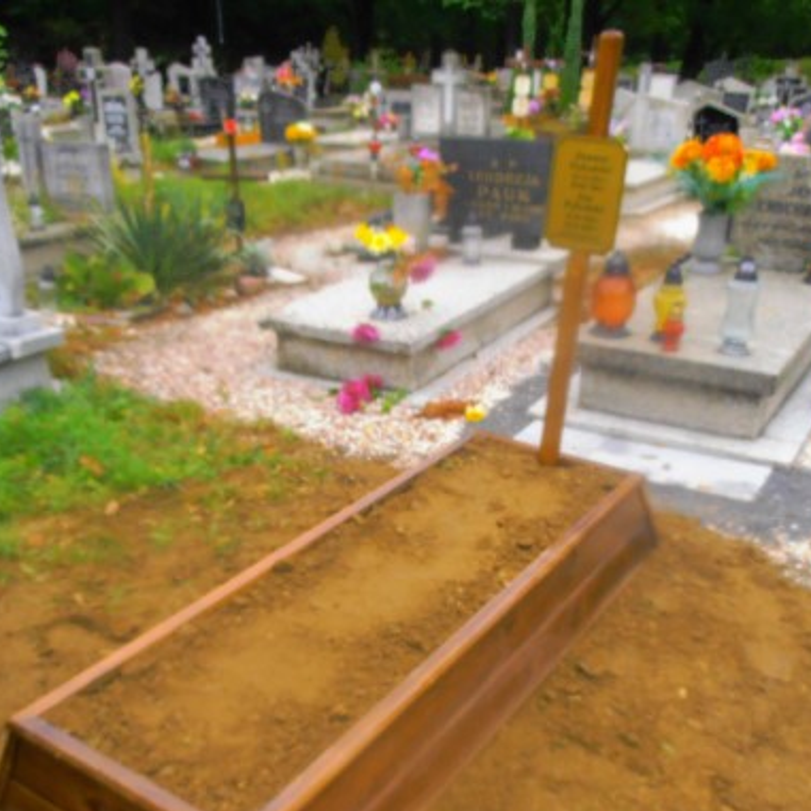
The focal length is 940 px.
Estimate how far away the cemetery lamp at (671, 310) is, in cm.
384.3
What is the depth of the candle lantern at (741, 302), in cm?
381.2
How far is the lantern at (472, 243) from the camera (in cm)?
552.6
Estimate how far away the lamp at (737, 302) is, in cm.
381.2
